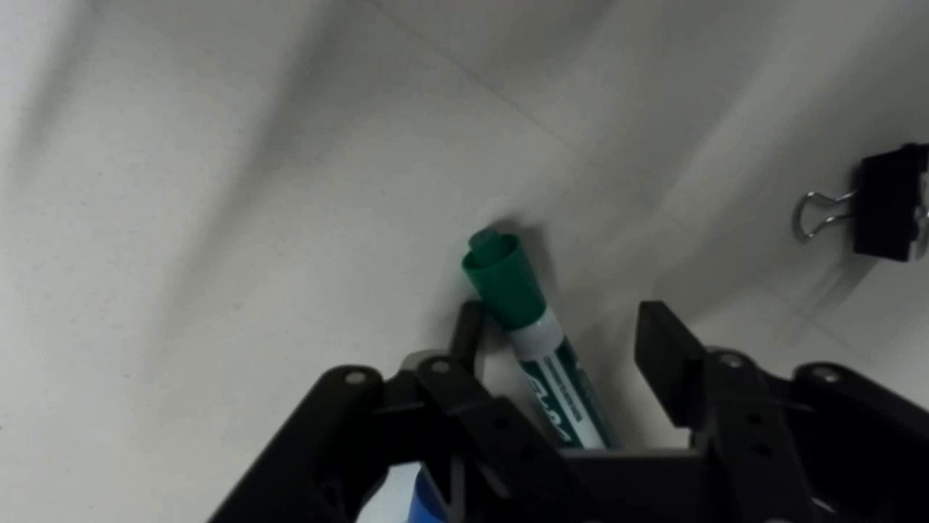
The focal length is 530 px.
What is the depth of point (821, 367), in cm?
11.9
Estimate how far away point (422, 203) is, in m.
0.149
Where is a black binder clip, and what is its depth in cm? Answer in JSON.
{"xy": [890, 203], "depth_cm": 16.1}
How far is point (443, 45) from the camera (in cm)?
13.3
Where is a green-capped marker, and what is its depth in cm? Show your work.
Position in the image: (555, 370)
Endpoints: (514, 354), (562, 331)
Span in the image = √((562 − 514)² + (354 − 331)²) = 53 px
True span ≈ 1.6 cm
Distance = focal length × true span ÷ span in the image = 530 × 1.6 ÷ 53 = 16.0 cm
